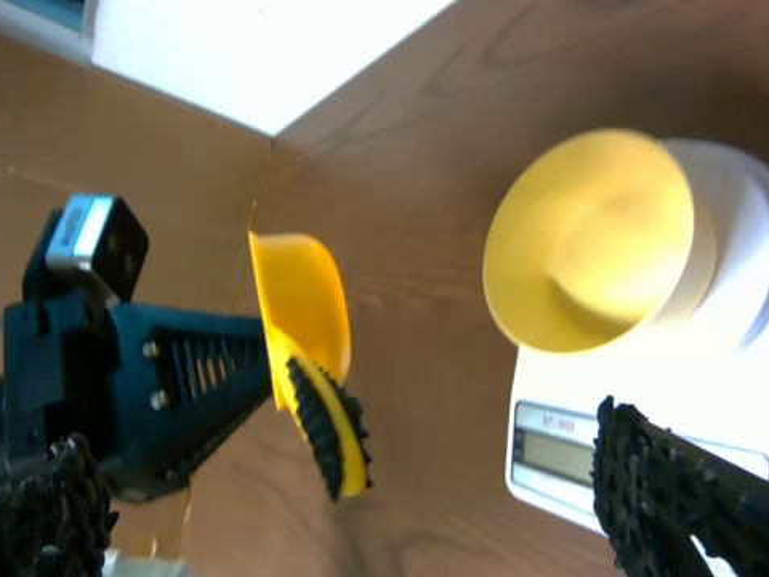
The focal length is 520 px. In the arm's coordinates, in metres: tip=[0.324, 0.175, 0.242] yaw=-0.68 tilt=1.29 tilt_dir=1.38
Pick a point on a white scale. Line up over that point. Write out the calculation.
White scale: pixel (710, 371)
Where the gripper would land: right of the picture
Error right in the picture: about -0.015 m
Error up in the picture: about 0.081 m
Picture right, in the arm's axes = (cos(yaw), sin(yaw)) = (cos(-0.68), sin(-0.68)) = (0.778, -0.629)
Picture up, in the arm's axes = (-sin(yaw), cos(yaw)) = (0.629, 0.778)
Move = error right * picture right + error up * picture up = -0.015 * (0.778, -0.629) + 0.081 * (0.629, 0.778) = (0.039, 0.072) m
New position = tip + move = (0.324, 0.175) + (0.039, 0.072) = (0.363, 0.247) m
Distance to move = sqrt(0.039^2 + 0.072^2) = 0.082 m
Lined up before moving (within 0.02 m)? 0.082 >= 0.02, so no
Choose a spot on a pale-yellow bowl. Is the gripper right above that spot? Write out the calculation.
Pale-yellow bowl: pixel (599, 250)
Where the gripper would land: right of the picture
Error right in the picture: about -0.038 m
Error up in the picture: about 0.160 m
Picture right, in the arm's axes = (cos(yaw), sin(yaw)) = (cos(-0.68), sin(-0.68)) = (0.778, -0.629)
Picture up, in the arm's axes = (-sin(yaw), cos(yaw)) = (0.629, 0.778)
Move = error right * picture right + error up * picture up = -0.038 * (0.778, -0.629) + 0.160 * (0.629, 0.778) = (0.071, 0.148) m
New position = tip + move = (0.324, 0.175) + (0.071, 0.148) = (0.395, 0.323) m
Distance to move = sqrt(0.071^2 + 0.148^2) = 0.164 m
Lined up (within 0.02 m)? 0.164 >= 0.02, so no
